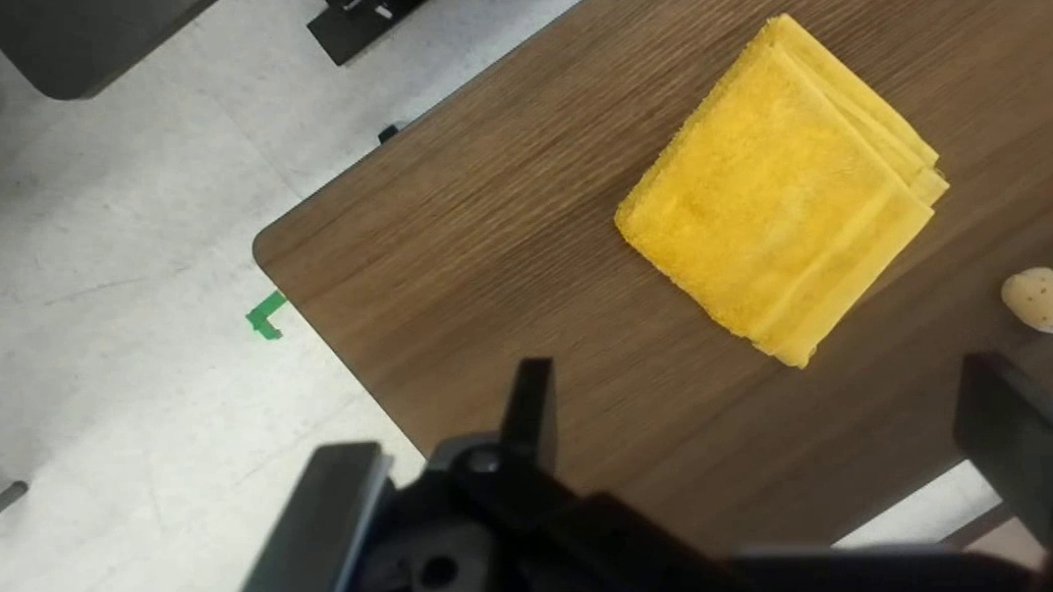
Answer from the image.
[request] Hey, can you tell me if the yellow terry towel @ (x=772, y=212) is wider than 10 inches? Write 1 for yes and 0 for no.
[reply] 0
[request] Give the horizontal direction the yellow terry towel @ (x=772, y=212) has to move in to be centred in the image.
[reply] left
